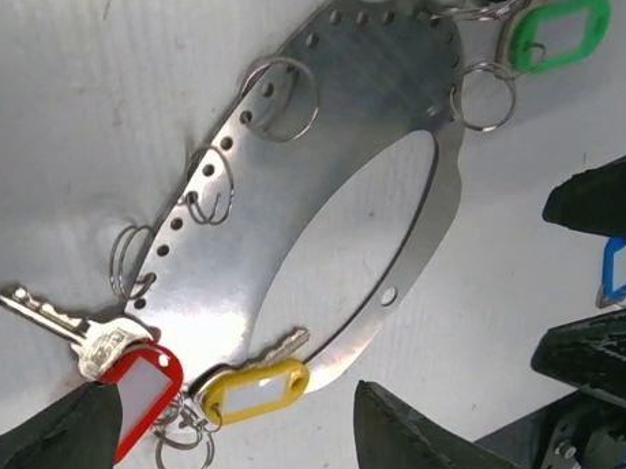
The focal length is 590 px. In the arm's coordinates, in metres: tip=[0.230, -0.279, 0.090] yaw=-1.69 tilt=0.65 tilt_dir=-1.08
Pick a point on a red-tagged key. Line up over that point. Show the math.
Red-tagged key: at (138, 390)
Spot straight below the gripper: (138, 299)
Gap right in the picture ~ -0.004 m
Gap up in the picture ~ -0.032 m
Picture right, in the arm's axes = (cos(yaw), sin(yaw)) = (cos(-1.69), sin(-1.69)) = (-0.119, -0.993)
Picture up, in the arm's axes = (-sin(yaw), cos(yaw)) = (0.993, -0.119)
Move = gap right * picture right + gap up * picture up = -0.004 * (-0.119, -0.993) + (-0.032) * (0.993, -0.119) = (-0.031, 0.008) m
New position = tip + move = (0.230, -0.279) + (-0.031, 0.008) = (0.199, -0.271) m
Length of the move = sqrt((-0.031)**2 + 0.008**2) = 0.032 m
Lined up to begin with (within 0.02 m)? 0.032 >= 0.02, so no
